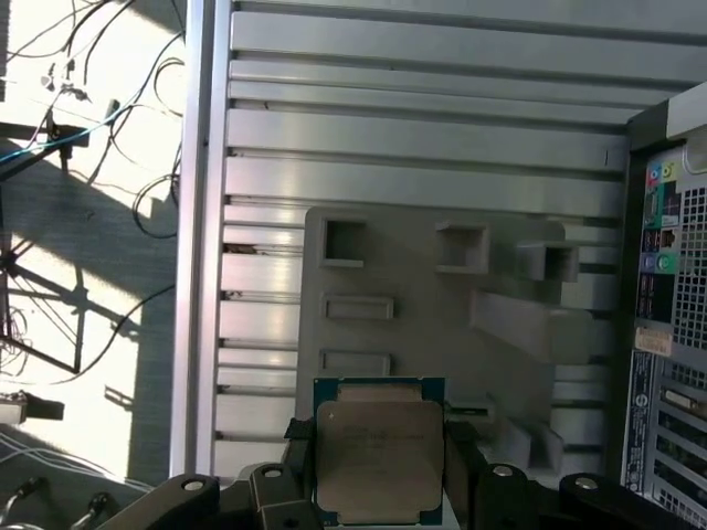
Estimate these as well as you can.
So how far away from us is point [351, 76] in this picture in m? Leave out the unit.
Answer: 0.359
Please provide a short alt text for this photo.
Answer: A robot gripper holds a computer processor chip above a slotted metal table with a grey fixture and a computer nearby.
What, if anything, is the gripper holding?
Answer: The gripper is holding a square computer processor chip with a metal lid and a green edge.
Can you tell how far the grey fixture plate at [441, 319] is from the camera in m? Leave out the unit.
Answer: 0.363
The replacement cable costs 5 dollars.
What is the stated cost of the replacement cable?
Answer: The replacement cable costs 5 dollars.
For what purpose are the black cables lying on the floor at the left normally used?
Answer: Carrying electrical power or signals.
